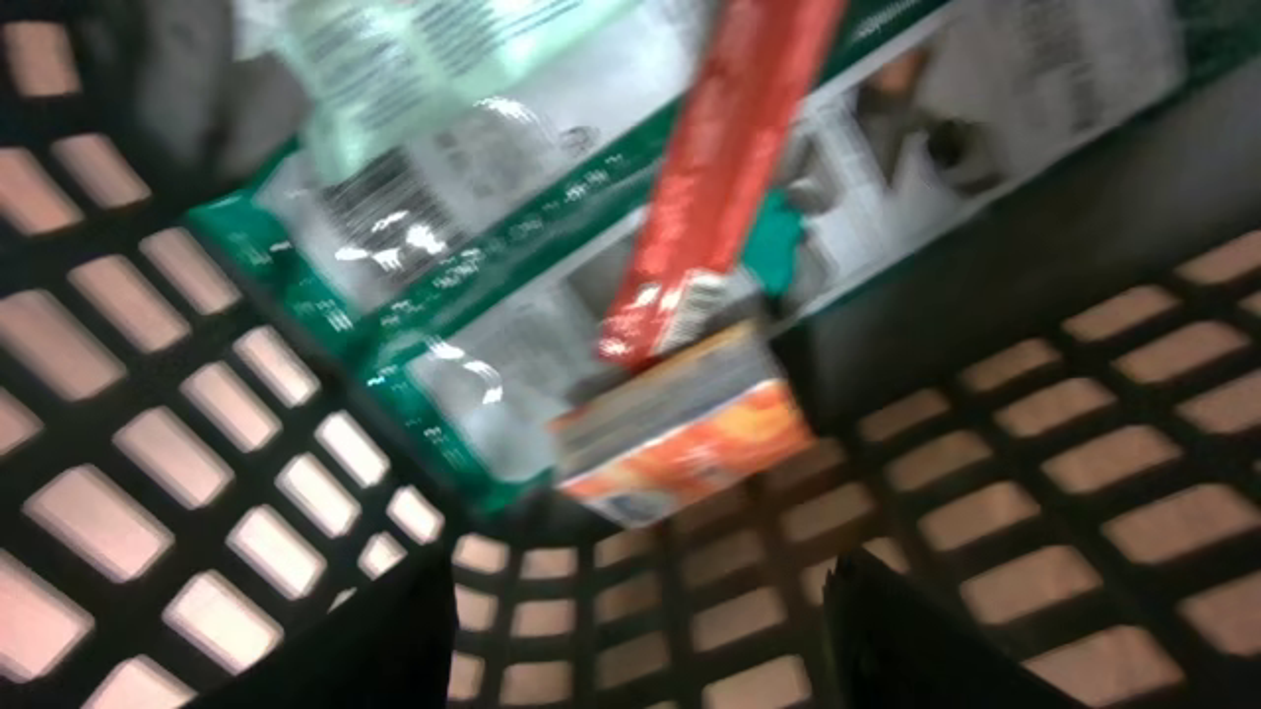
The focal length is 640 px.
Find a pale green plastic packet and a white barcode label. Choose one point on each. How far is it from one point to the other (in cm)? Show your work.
Pale green plastic packet: pixel (400, 62), depth ≈ 16.1 cm
White barcode label: pixel (702, 298), depth ≈ 19.8 cm
Difference in the image plane ≈ 9.8 cm
Depth difference = 19.8 - 16.1 = 3.7 cm
Total distance = √(difference in the image plane² + depth difference²) = √(9.8² + 3.7²) = 10.5 cm
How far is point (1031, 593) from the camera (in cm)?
15.4
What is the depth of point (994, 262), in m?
0.205
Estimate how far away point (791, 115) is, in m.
0.175
